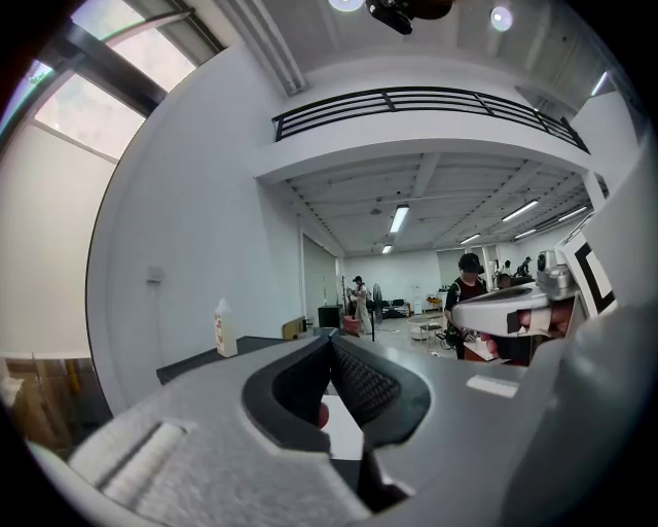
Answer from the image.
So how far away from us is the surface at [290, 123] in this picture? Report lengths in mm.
1744
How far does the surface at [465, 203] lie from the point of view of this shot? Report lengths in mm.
2572
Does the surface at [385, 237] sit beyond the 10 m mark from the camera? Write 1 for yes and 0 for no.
0
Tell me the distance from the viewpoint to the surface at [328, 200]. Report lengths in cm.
258.2
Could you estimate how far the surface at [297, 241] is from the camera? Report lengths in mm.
2475
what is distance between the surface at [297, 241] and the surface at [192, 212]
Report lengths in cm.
169.5
